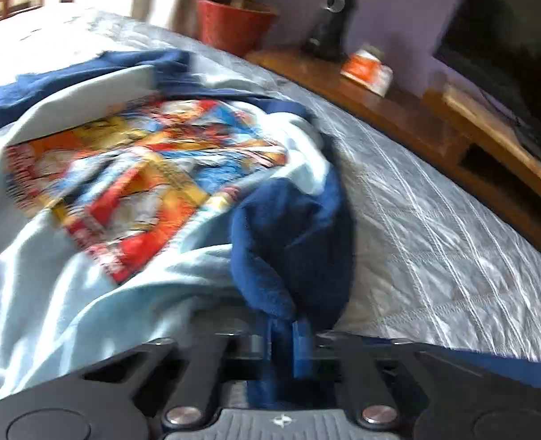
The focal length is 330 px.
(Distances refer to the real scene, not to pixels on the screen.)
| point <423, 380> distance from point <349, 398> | 1.9 cm |
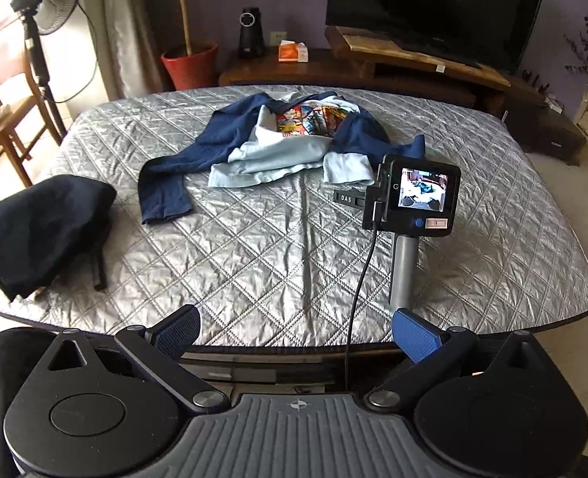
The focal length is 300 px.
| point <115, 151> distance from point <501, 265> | 80.3 cm |
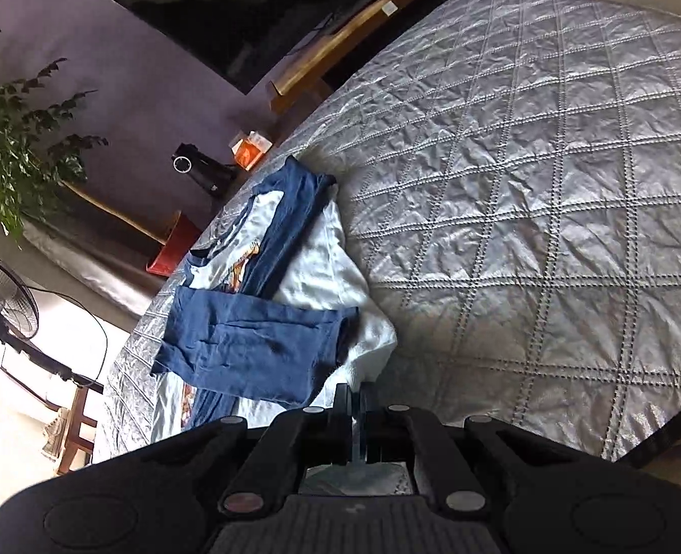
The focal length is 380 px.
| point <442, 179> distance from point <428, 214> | 3.9 cm |
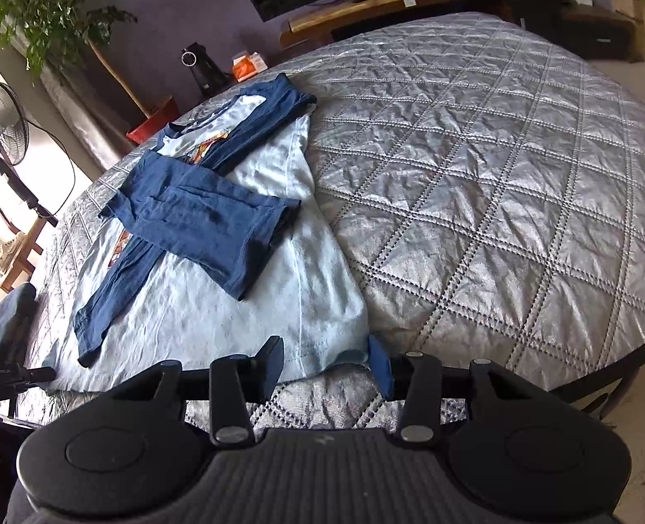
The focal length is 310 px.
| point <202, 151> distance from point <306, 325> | 35.3 cm |
